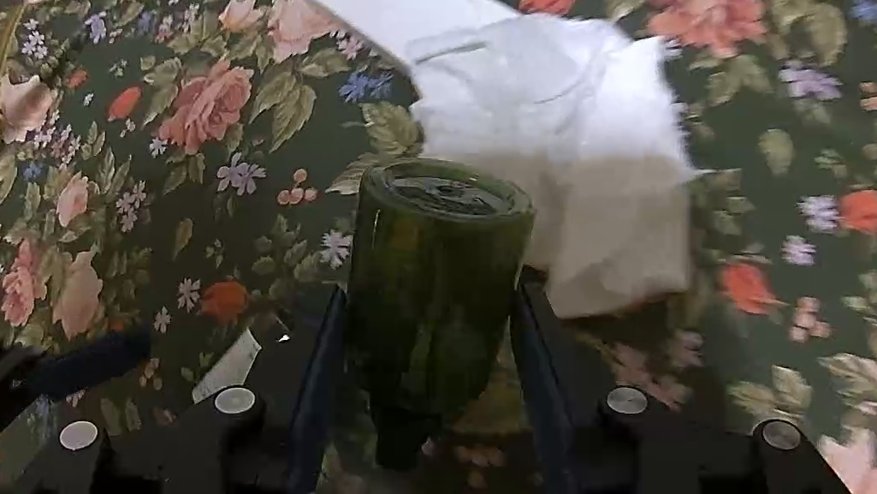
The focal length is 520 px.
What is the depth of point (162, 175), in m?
0.250
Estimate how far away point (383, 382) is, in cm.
10.1
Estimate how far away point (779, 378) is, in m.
0.131
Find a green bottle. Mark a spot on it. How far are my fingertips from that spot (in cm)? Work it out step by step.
Where the fingertips would meet: pixel (428, 314), depth ~ 12.9 cm
Green bottle: pixel (440, 237), depth ~ 9.5 cm
Ahead = object depth - fingertip depth = 9.5 - 12.9 = -3.4 cm
Right of the fingertips ~ 0.2 cm
Down from the fingertips ~ -2.4 cm
Total distance = sqrt(ahead**2 + right**2 + down**2) = sqrt((-3.4)**2 + 0.2**2 + (-2.4)**2) = 4.2 cm
